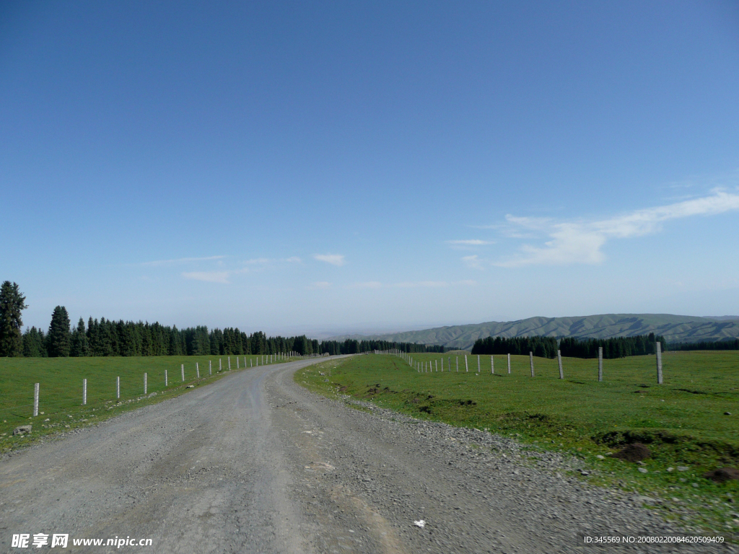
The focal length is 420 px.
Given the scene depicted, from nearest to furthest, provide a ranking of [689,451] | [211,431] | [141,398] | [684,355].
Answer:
[689,451], [211,431], [141,398], [684,355]

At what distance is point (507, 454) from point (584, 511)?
13.1ft

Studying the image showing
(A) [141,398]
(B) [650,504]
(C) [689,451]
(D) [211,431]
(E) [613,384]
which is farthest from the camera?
(A) [141,398]

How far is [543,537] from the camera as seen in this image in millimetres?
5480

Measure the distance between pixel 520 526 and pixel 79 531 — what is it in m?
6.10

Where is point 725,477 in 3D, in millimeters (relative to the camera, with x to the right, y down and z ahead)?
(6347, 3582, 7477)

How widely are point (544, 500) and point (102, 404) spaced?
2789 cm

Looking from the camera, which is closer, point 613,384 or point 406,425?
point 406,425

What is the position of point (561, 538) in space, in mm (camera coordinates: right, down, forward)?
(2489, 3398, 5449)

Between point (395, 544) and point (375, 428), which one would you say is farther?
point (375, 428)

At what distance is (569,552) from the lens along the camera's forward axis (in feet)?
16.5

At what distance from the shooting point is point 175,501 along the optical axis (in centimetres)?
694

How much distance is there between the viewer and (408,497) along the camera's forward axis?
7172mm

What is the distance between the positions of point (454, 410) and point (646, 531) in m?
12.1

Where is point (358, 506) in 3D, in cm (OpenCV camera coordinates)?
(-18, 368, 674)

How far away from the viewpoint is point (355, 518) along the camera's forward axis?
20.3ft

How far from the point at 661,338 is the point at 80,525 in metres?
88.0

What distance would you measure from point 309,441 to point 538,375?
2588cm

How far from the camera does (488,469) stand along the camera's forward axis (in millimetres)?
8852

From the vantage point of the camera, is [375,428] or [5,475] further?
[375,428]

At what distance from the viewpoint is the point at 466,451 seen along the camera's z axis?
1059 cm

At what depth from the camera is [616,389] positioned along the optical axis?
19.8 meters

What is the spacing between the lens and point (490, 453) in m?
10.4
